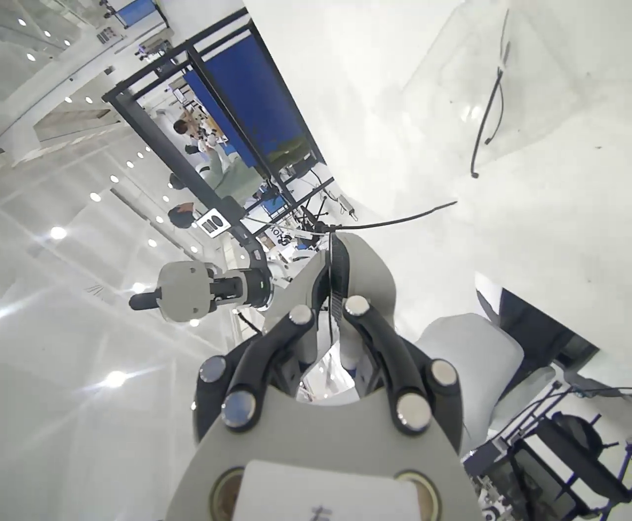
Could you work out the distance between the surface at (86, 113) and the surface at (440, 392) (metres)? 7.425 metres.
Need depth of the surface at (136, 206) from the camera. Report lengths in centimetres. 511.4 centimetres.
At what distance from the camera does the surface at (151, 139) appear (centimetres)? 91.0 centimetres.
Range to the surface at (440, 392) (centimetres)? 6.5 centimetres.
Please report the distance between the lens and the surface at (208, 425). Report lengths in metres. 0.062 metres.
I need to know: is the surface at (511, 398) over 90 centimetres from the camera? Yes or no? No.
